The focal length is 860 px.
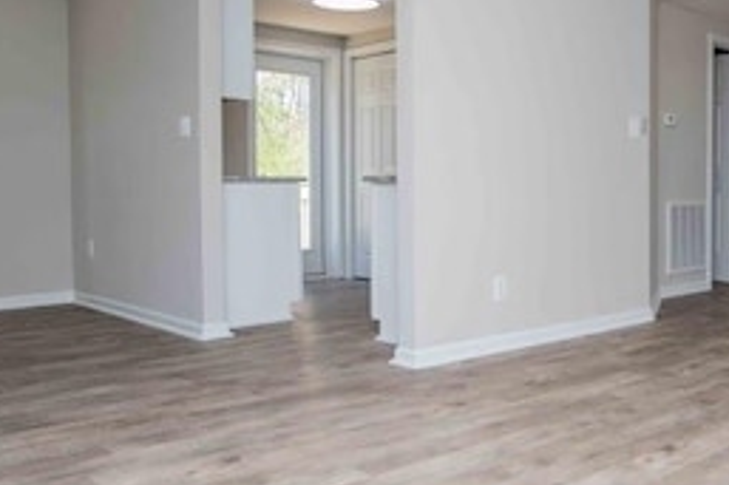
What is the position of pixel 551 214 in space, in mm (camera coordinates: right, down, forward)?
(1087, -163, 4834)

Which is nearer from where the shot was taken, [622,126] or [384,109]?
[622,126]

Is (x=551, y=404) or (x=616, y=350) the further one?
(x=616, y=350)

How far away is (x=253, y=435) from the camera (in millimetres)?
3233

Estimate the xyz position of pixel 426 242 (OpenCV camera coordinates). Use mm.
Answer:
(330, 0, 4284)

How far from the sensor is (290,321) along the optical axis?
228 inches

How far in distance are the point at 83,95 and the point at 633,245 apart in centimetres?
408

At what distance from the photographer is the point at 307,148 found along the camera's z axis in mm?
8000

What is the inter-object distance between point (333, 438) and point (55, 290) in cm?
440

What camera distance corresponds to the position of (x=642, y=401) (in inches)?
135

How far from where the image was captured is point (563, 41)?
4.83m

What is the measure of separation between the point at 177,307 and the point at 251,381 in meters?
1.58

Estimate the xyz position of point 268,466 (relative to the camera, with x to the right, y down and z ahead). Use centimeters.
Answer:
(-28, 72, 287)

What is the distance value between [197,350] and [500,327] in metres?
1.65

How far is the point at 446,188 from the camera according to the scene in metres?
4.34

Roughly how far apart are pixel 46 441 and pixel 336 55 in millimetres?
5382

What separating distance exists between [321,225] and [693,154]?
11.2 feet

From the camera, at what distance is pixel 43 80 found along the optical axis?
682cm

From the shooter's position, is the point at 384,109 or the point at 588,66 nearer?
the point at 588,66

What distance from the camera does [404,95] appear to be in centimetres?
426

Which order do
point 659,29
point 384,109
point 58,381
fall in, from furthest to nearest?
1. point 384,109
2. point 659,29
3. point 58,381

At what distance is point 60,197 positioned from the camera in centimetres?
694

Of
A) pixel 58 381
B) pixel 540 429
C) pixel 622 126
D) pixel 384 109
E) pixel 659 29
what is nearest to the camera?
pixel 540 429
